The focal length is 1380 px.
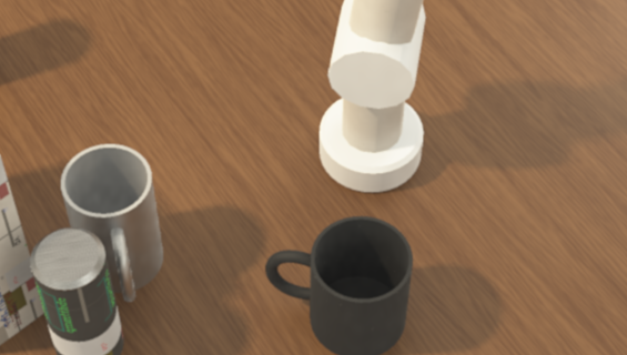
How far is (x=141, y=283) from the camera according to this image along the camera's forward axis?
3.669 ft

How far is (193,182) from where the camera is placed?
3.887 ft

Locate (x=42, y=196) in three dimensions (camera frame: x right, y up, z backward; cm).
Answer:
(-23.0, -1.7, -117.5)

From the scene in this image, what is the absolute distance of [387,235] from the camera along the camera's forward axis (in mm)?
1064

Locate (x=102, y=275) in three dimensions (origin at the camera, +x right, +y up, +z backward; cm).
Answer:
(-15.0, -7.0, -98.6)

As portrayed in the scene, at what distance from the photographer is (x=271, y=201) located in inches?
46.22

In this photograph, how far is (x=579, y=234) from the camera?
1.156 metres

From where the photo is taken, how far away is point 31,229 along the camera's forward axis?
1.155m

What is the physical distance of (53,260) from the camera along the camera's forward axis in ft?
3.212

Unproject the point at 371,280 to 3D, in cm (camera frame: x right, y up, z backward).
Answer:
(4.7, -8.4, -112.4)

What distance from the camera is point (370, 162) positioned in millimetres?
1155

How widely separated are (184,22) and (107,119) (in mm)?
131

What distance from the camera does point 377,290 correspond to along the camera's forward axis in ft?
3.668
